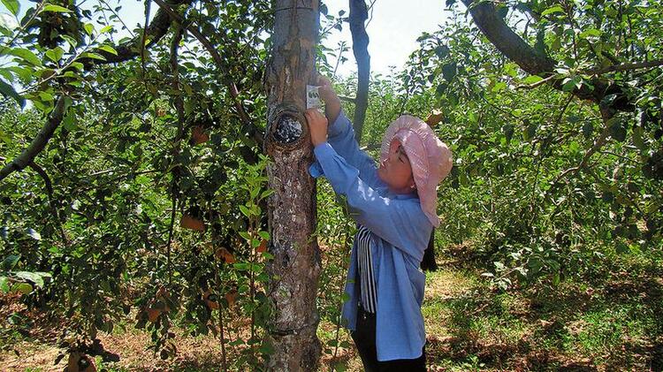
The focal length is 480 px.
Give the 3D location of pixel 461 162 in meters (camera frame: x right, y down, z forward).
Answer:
(0.71, -0.13, 2.64)

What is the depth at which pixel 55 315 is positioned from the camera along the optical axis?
296cm

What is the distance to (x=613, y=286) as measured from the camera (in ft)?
18.9

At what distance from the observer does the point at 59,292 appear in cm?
266

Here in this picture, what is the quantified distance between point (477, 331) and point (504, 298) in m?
1.01

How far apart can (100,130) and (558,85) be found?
8.31ft

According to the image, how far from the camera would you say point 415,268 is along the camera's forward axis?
1876 millimetres

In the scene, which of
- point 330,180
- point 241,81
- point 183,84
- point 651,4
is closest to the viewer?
point 330,180

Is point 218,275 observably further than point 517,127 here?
No

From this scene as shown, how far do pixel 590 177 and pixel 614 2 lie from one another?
3.92ft

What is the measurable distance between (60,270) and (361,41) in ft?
7.59

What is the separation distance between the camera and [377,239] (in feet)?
6.08

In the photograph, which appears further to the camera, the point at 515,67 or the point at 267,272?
the point at 515,67

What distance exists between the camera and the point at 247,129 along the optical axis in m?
1.88

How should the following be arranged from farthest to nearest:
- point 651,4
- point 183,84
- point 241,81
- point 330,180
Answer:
point 651,4 → point 241,81 → point 183,84 → point 330,180

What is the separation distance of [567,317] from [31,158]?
15.9ft

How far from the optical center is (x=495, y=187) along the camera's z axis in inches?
165

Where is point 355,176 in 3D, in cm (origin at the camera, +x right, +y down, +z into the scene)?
(8, -3, 160)

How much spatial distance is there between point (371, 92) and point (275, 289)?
4.30 m

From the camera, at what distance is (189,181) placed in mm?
2068

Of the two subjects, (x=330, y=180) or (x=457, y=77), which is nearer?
(x=330, y=180)

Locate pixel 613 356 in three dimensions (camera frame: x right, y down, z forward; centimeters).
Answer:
(230, 139, 395)

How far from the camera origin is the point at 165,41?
9.61 ft
